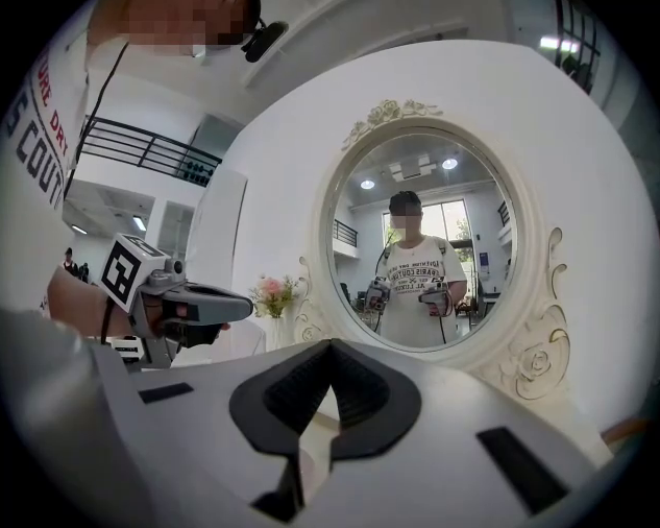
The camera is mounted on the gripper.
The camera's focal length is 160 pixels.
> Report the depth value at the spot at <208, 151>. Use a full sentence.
The depth of the spot at <208, 151> is 2.568 meters.
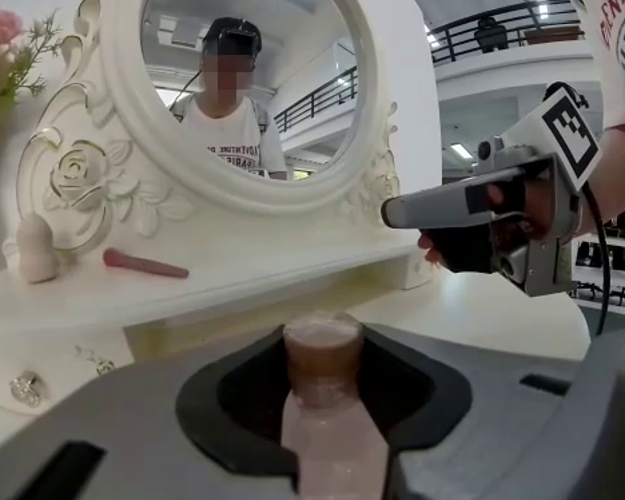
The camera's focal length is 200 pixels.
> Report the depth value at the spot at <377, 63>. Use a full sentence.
The depth of the spot at <377, 63> is 0.347 meters.
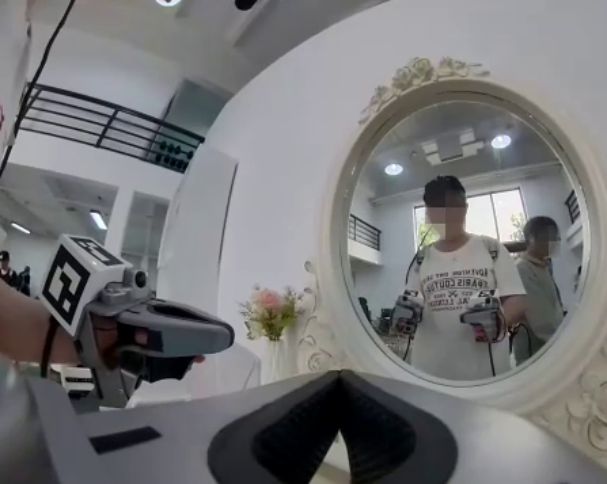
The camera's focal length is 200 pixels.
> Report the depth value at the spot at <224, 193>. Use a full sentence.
The depth of the spot at <224, 193> is 1.217 meters.
